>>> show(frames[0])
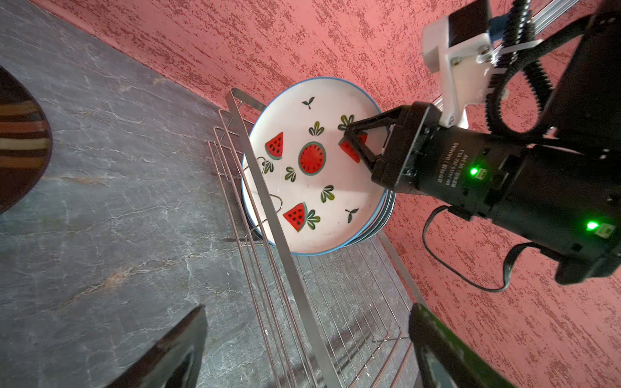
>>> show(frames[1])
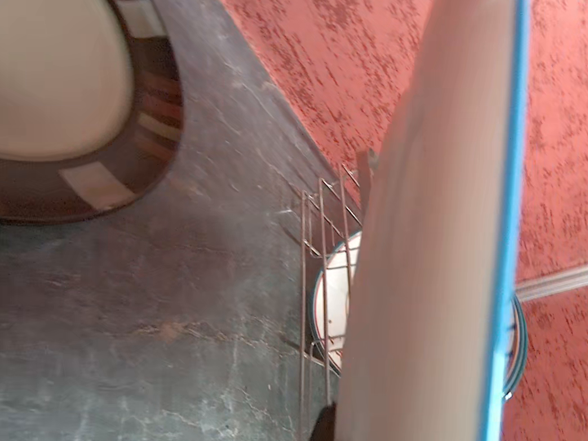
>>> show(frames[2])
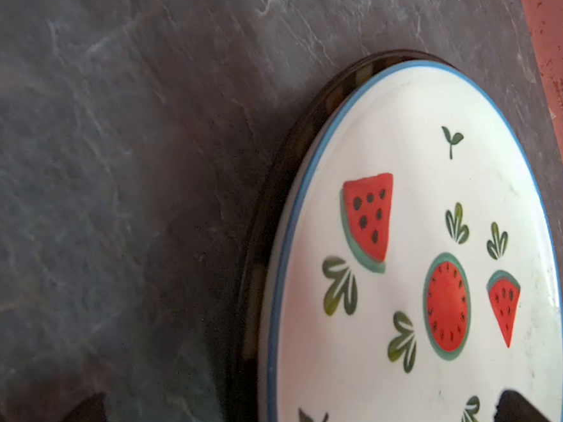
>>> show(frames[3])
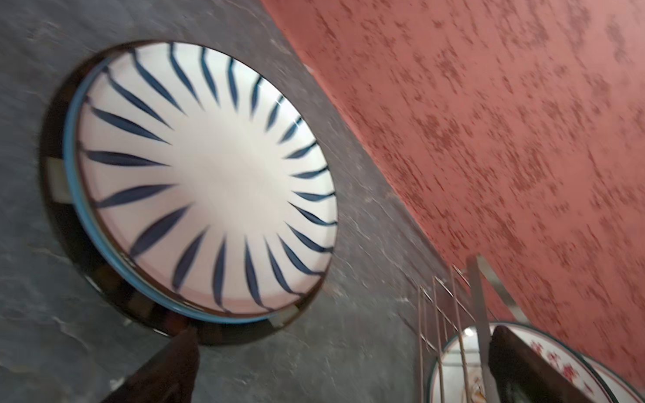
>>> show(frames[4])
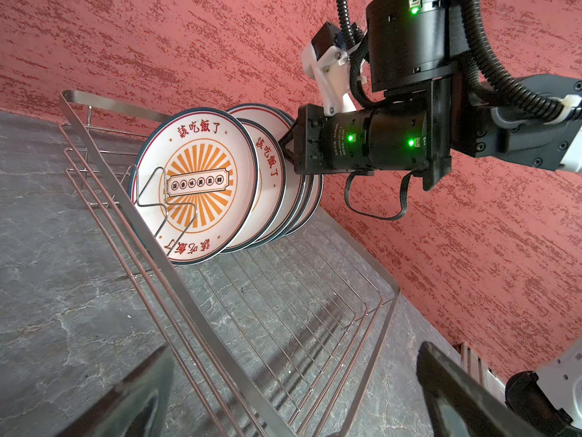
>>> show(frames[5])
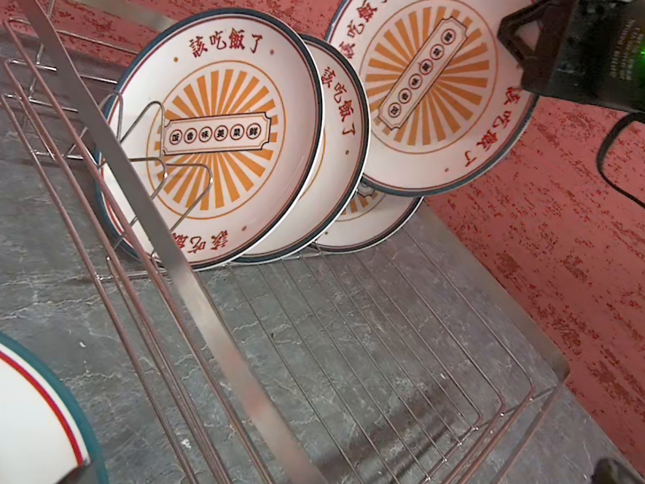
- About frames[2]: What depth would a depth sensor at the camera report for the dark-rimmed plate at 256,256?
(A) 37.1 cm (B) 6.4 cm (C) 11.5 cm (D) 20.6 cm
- C
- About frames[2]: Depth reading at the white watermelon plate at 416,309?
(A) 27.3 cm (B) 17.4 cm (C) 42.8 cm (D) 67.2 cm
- B
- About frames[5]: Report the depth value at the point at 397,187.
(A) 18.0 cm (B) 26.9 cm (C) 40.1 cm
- C
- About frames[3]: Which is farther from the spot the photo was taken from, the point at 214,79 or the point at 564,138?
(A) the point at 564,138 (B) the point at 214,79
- A
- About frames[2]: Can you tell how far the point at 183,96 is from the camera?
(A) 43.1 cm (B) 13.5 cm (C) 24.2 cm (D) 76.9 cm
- B
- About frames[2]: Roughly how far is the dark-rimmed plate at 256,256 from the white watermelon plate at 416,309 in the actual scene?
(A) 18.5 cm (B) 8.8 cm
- B
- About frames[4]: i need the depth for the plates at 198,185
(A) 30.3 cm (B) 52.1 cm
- A
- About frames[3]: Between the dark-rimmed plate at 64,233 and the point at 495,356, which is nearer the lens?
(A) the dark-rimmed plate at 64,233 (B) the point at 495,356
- B
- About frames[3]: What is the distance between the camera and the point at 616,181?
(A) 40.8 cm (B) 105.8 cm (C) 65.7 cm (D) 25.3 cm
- A
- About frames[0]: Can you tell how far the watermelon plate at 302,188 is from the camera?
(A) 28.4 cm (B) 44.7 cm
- A
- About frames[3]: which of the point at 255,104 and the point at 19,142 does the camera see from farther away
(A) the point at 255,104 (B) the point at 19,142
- A
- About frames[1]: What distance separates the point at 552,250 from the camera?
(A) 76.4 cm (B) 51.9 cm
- A
